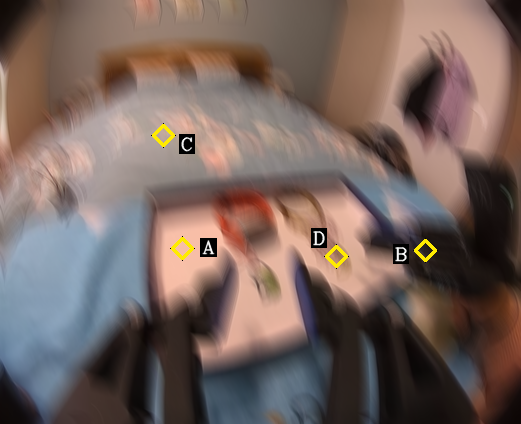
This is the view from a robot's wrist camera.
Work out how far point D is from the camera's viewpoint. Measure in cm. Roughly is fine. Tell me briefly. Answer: Somewhere near 22 centimetres.
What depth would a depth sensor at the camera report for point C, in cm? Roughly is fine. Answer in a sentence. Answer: It's roughly 48 centimetres from the lens.
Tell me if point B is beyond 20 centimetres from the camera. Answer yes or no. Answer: no
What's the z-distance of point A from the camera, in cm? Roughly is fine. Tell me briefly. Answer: Estimated at 20 centimetres.
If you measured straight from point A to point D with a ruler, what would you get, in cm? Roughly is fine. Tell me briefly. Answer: Around 17 centimetres.
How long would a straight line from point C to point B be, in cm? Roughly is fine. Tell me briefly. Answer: Just about 59 centimetres.
